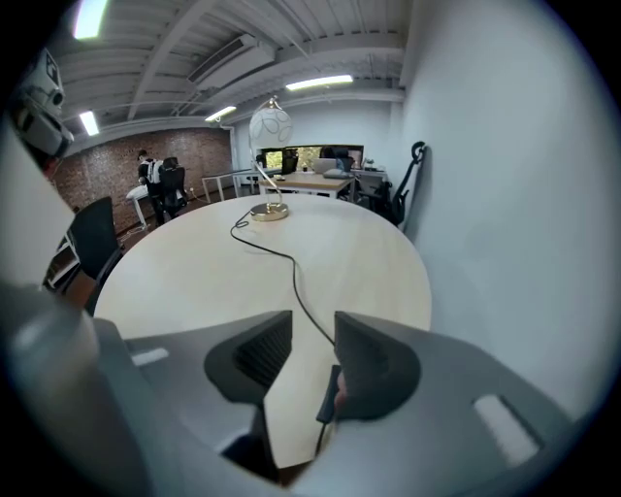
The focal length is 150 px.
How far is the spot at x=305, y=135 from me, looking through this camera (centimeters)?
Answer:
348.1 cm
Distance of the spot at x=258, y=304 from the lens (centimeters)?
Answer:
21.4 cm
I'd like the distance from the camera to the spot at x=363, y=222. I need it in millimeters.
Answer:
490 mm
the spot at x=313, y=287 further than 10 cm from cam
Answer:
yes
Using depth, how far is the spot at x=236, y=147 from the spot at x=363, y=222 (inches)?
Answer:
241.2 in
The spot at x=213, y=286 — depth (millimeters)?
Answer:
239 mm
